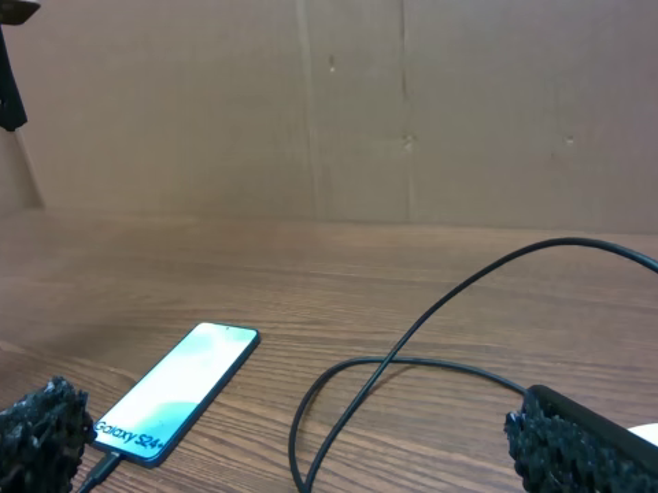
Q: Which is nearer to us in this shot, the spot at x=634, y=54 or the spot at x=635, y=445?
A: the spot at x=635, y=445
Q: How far away does the spot at x=414, y=43 sit from the point where this was shot in meters?
A: roughly 0.556 metres
Q: Which one is less deep in the scene, the spot at x=158, y=169 or the spot at x=575, y=440?
A: the spot at x=575, y=440
Q: Give the depth of the spot at x=125, y=86 relative to the camera. In meters, please.
A: roughly 0.752 metres
Q: Roughly how far is the spot at x=432, y=43 from the spot at x=575, y=440 in the actual scene in meters?
A: roughly 0.555 metres
Q: How far does the spot at x=432, y=43 lie from the point of view of this shot in meters?
A: roughly 0.548 metres
